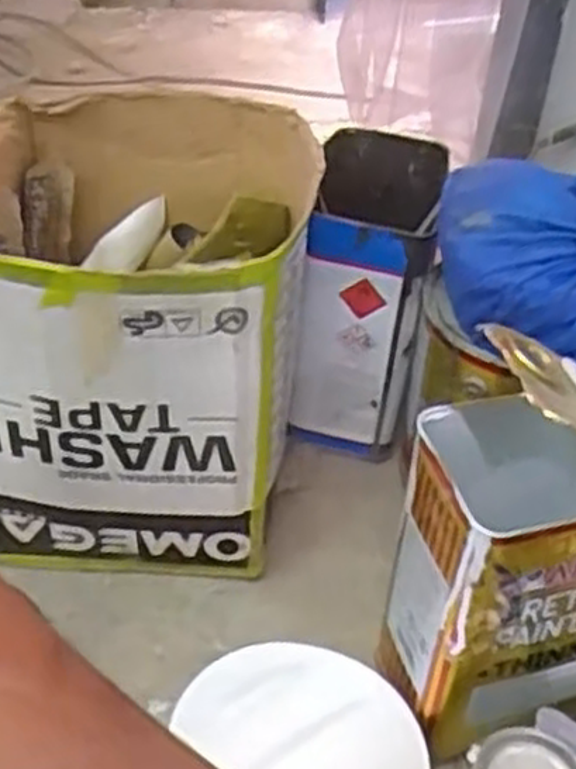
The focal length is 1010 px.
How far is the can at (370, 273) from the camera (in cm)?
92.4
